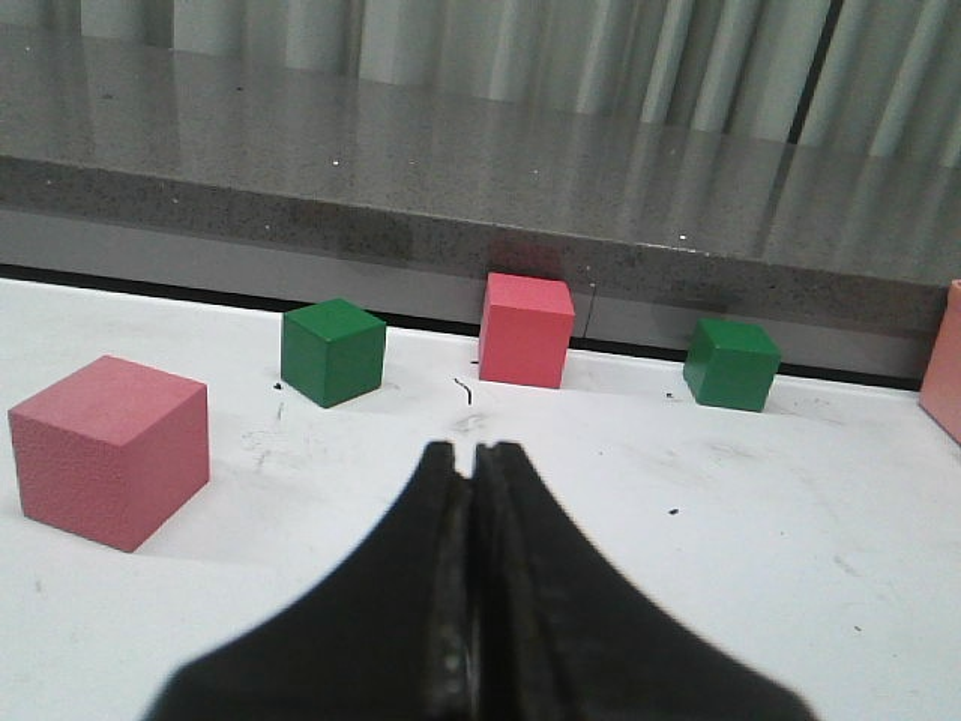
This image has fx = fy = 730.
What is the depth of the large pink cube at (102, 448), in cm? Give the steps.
Physical span ≈ 9.3 cm
Opposite edges: (10, 421), (205, 479)
Apparent span = sqrt((205 - 10)^2 + (479 - 421)^2) = 203 px
Distance from the camera = focal length * physical span / apparent span = 730 * 9.3 / 203 = 33.4 cm
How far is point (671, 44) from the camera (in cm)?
109.9
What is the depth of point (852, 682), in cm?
33.1
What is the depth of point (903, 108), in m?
1.135
